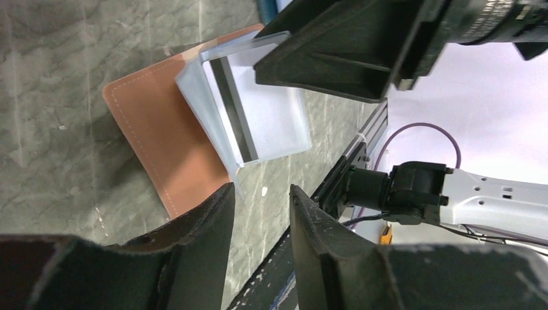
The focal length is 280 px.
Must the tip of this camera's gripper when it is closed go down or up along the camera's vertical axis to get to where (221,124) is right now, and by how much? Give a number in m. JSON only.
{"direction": "up", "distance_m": 0.041}

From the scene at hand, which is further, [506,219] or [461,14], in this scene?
[506,219]

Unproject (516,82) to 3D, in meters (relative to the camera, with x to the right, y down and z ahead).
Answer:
(0.447, -0.137, 0.506)

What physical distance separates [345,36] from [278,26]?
51 mm

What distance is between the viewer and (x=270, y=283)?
12.55 inches

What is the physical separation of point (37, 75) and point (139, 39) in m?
0.055

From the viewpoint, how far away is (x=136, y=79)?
160 mm

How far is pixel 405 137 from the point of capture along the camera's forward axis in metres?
0.678

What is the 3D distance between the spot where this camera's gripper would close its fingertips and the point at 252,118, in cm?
7.3

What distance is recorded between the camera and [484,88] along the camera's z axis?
536 millimetres

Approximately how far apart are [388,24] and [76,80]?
6.38 inches

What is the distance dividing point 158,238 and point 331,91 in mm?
134

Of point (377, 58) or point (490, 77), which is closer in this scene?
point (377, 58)

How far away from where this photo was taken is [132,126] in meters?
0.162

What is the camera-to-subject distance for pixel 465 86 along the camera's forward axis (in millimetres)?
553

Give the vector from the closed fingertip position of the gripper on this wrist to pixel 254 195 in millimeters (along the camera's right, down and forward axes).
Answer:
(-12, 20, 123)

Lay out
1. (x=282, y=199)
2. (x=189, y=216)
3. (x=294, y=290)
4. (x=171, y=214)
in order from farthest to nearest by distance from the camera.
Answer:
(x=294, y=290)
(x=282, y=199)
(x=171, y=214)
(x=189, y=216)

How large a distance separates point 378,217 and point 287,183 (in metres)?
0.211

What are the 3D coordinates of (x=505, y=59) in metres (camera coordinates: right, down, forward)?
(0.420, -0.176, 0.498)

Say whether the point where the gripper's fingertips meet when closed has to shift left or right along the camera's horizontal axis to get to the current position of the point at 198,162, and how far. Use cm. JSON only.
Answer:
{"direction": "left", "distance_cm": 4.8}

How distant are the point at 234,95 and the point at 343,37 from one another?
0.082 meters

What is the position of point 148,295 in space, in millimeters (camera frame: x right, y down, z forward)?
(-25, 27, 55)

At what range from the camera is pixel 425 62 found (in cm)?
15.6

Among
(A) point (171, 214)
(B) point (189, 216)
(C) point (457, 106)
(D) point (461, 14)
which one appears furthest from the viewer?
(C) point (457, 106)

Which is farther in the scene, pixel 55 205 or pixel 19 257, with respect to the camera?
pixel 55 205

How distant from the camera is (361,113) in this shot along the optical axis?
1.701 ft

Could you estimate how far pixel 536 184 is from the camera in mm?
330
